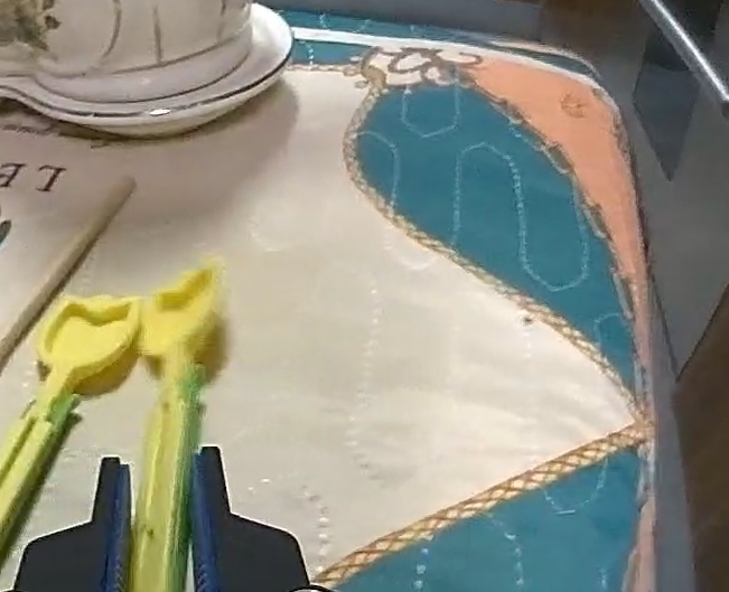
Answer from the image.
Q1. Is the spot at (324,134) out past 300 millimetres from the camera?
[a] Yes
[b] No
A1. [b]

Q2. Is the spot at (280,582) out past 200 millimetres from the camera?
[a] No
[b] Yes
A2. [a]

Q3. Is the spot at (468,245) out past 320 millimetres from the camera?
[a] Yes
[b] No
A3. [b]

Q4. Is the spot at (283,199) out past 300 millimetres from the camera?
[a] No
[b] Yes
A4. [a]

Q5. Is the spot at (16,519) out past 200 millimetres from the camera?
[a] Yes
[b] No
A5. [b]

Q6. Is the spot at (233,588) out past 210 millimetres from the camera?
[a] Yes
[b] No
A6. [b]

